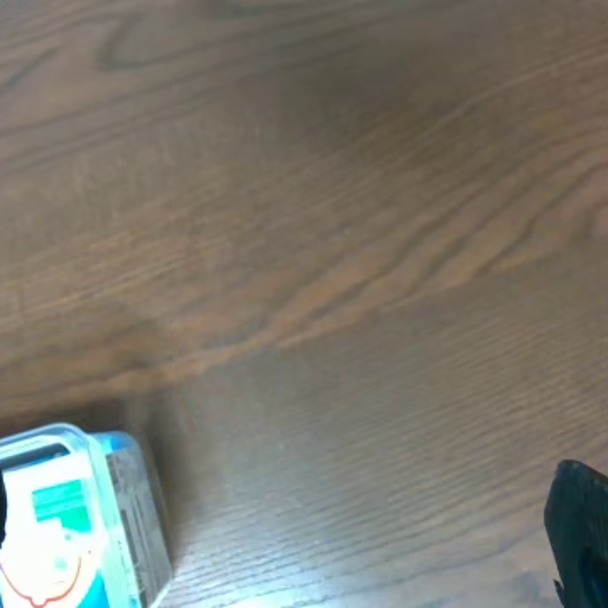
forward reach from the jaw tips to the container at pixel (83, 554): 16.0 cm.
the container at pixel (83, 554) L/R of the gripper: Left.
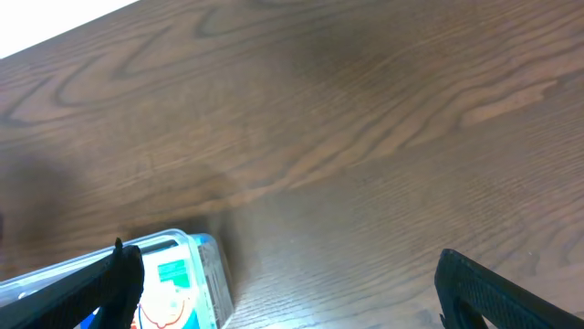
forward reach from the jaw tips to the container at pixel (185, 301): 16.2 cm.
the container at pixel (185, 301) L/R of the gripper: Left.
